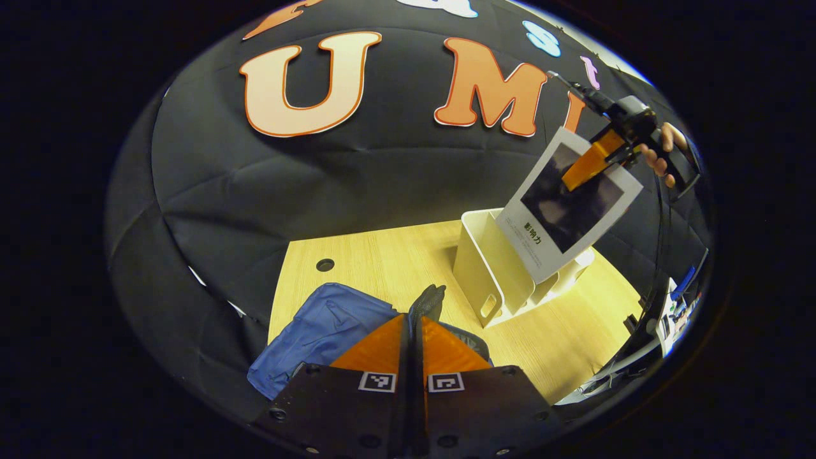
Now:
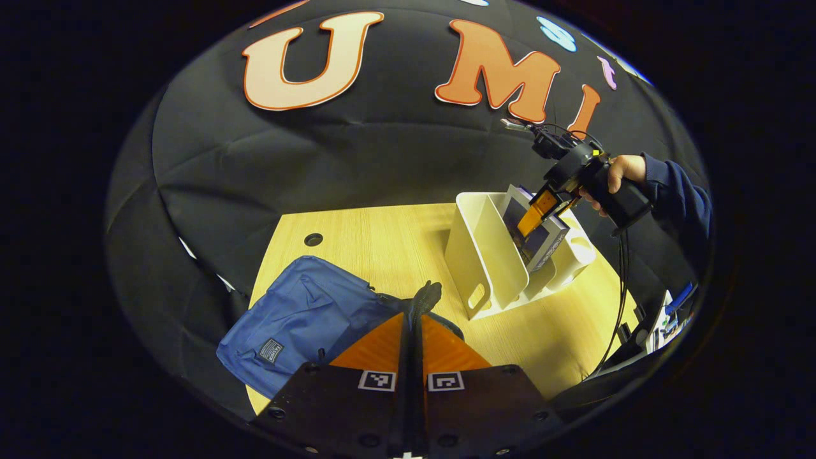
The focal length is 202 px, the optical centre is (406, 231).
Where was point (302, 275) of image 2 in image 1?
[327, 301]
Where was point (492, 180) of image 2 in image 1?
[491, 196]
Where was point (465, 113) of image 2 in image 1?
[462, 134]
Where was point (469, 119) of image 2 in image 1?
[466, 139]
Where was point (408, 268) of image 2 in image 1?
[420, 286]
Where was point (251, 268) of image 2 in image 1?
[262, 294]
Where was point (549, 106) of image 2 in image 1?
[538, 118]
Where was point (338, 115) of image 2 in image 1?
[344, 141]
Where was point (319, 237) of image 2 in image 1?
[330, 262]
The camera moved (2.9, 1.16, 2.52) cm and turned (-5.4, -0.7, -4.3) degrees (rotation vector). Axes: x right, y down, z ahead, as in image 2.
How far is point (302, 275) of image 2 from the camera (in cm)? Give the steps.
Same point in image 1: (327, 301)
Lens distortion: too large to triangulate
Depth ≈ 30.6 cm
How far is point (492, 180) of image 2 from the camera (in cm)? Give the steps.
Same point in image 1: (491, 196)
Lens distortion: too large to triangulate
Depth ≈ 60.4 cm
